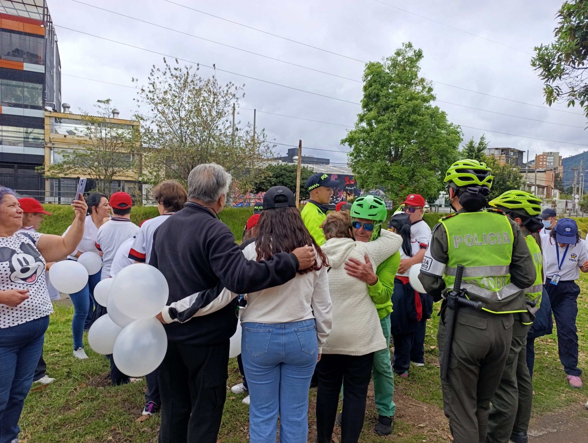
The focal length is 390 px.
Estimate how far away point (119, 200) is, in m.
3.345
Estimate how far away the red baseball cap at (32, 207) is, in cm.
335.0
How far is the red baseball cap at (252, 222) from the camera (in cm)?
310.0
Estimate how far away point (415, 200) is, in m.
3.755
